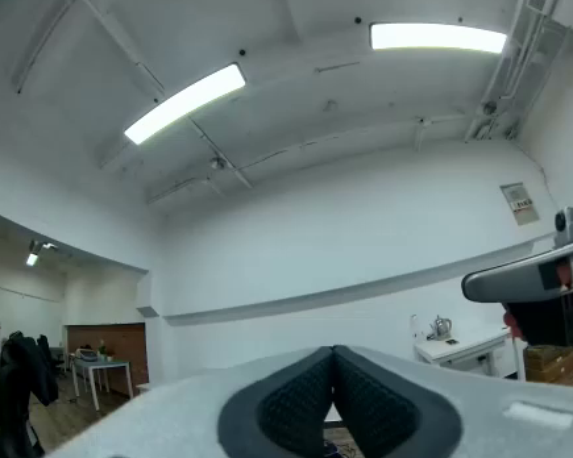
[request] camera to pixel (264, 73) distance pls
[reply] 175.3 cm.
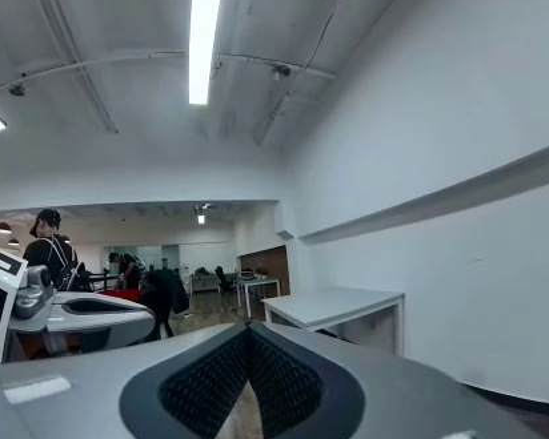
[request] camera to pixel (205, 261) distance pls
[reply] 566.5 cm.
